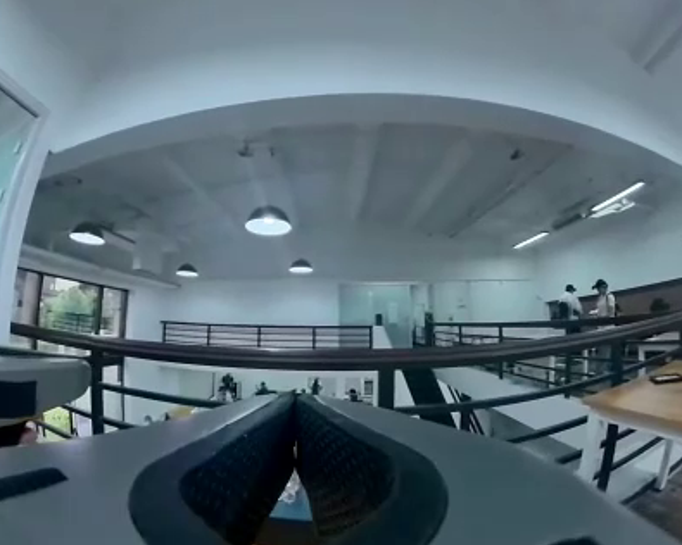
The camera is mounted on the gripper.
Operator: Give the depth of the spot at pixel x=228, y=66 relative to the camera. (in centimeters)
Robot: Somewhere near 115.3 centimeters.
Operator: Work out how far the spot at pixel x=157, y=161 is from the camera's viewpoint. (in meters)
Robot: I'd say 3.059 meters.
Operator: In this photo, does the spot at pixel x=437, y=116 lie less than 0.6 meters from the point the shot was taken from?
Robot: No.
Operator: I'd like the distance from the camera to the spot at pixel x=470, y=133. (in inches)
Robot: 124.4 inches, roughly.
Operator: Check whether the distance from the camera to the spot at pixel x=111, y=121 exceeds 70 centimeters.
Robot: Yes.
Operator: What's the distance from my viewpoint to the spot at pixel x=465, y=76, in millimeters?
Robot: That's 1161 millimeters.
